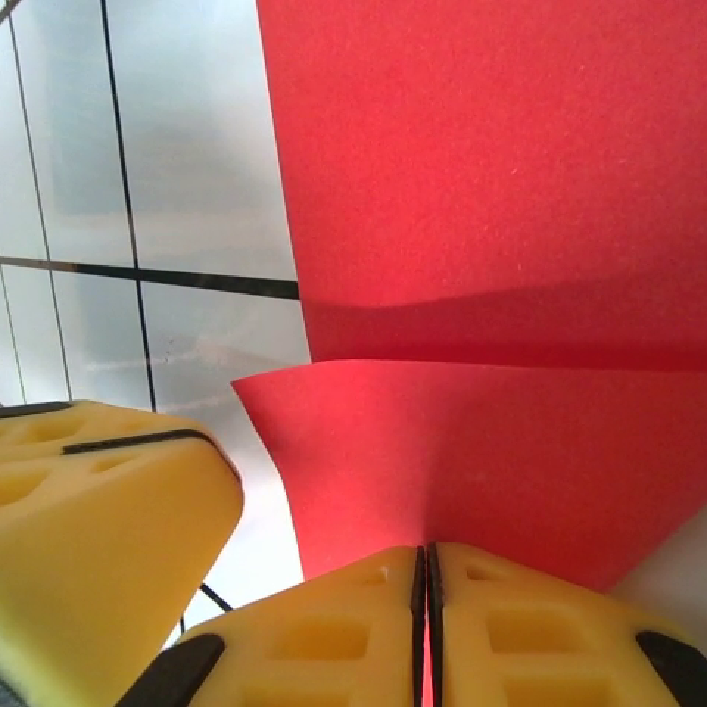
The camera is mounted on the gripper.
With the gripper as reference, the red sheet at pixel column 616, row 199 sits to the right.
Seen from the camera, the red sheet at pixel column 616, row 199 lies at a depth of 6.9 centimetres.
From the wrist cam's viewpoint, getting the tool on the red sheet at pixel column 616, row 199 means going up.
